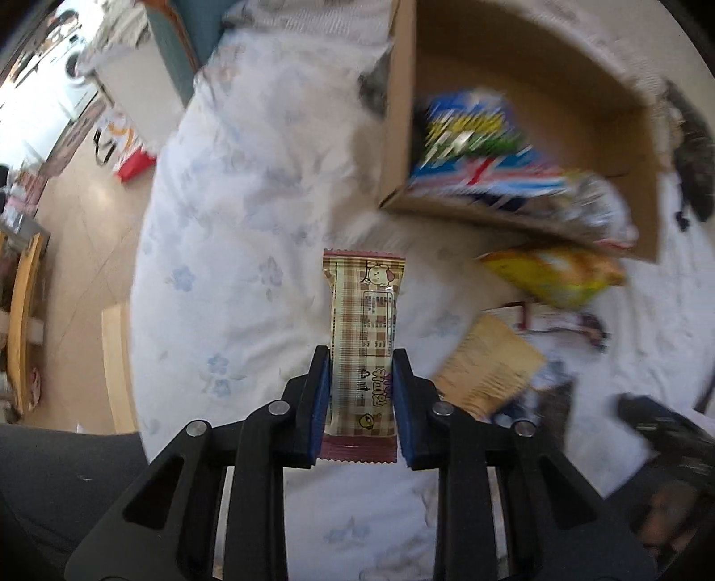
Relative to the camera, the surface at 567,126 sits at a depth of 208 mm.
The surface at 498,336 lies at roughly 176 mm from the camera.
The estimated depth of the surface at 337,149 from the camera is 226 mm.
Along the camera's viewing axis, the surface at 290,141 is 230 mm out.
Relative to the camera, the surface at 381,456 sits at a depth of 102 mm.
The estimated depth of the surface at 528,250 from the camera is 162 mm.
